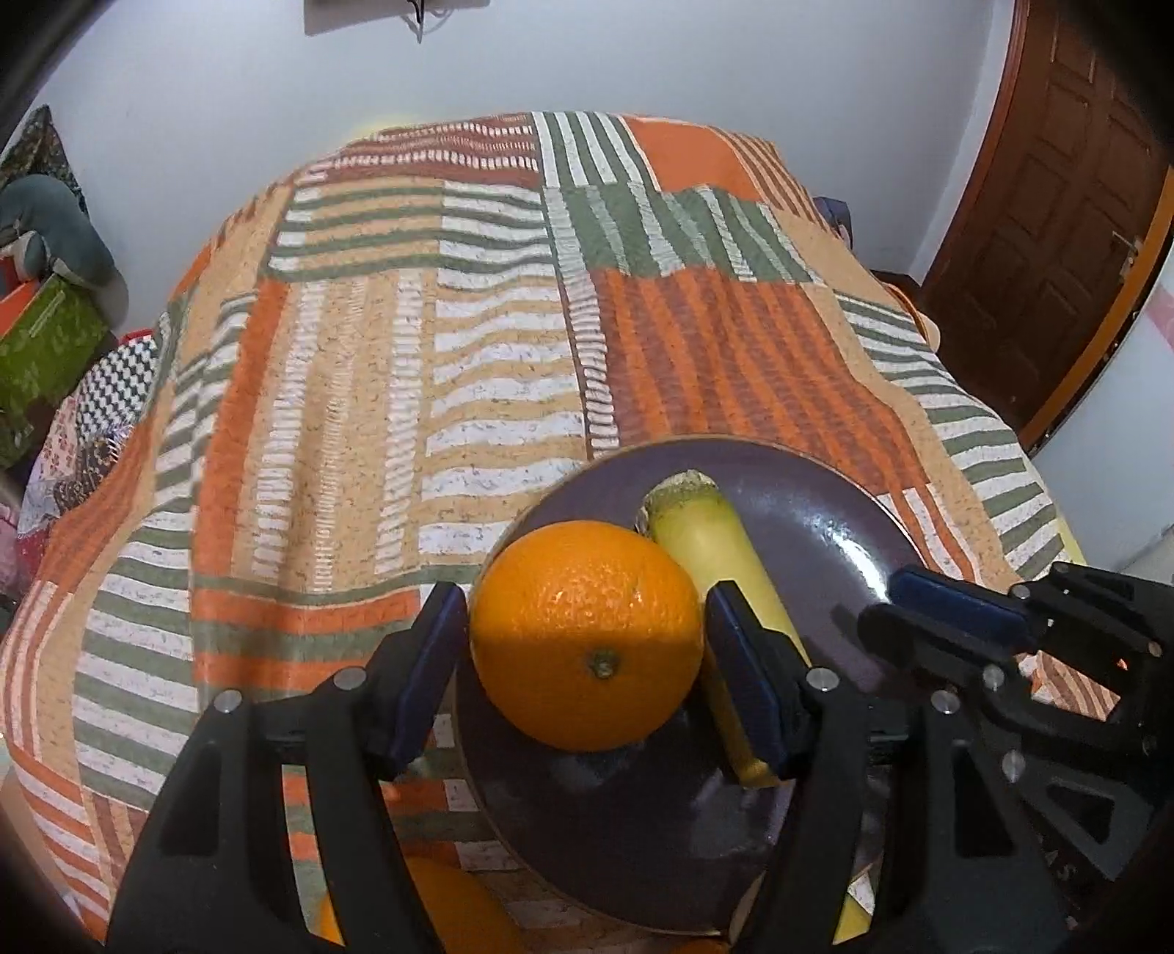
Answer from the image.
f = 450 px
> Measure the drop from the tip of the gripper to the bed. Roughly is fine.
0.03m
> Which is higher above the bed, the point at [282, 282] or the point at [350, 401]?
the point at [282, 282]
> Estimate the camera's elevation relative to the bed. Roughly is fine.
0.16m
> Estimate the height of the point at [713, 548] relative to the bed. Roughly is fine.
0.03m
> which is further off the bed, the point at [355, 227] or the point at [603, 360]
the point at [355, 227]
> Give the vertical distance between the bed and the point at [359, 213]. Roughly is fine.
0.04m
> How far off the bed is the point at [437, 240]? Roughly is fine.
0.02m
